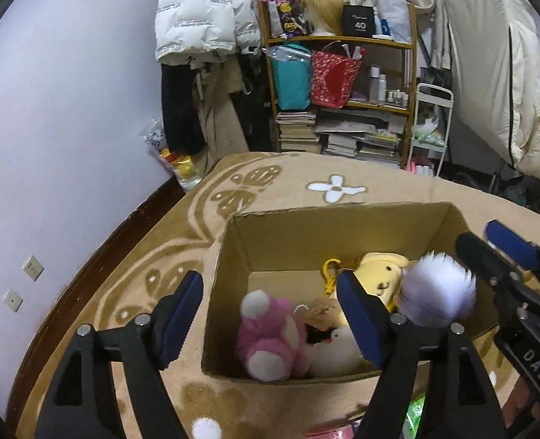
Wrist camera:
Does the surface at column 352, row 363 or the surface at column 322, row 75 sit farther from the camera? Answer: the surface at column 322, row 75
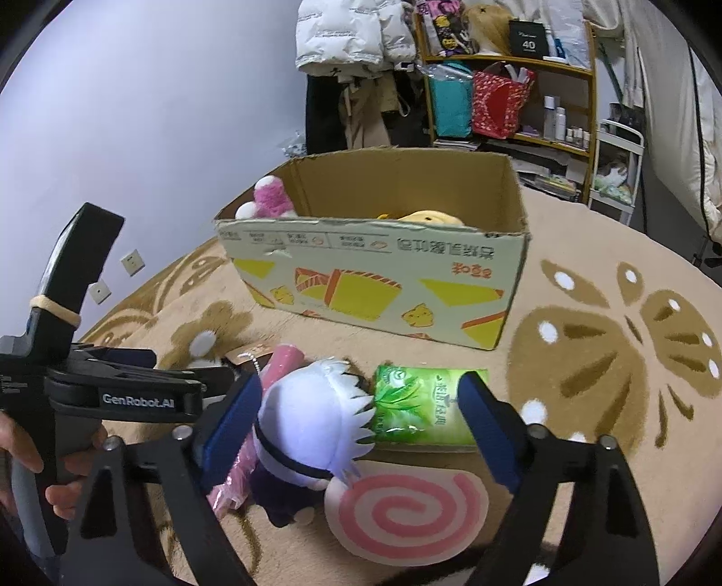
Does the surface at column 219, row 162 or the surface at column 564, row 385 sit farther from the camera? Answer: the surface at column 219, row 162
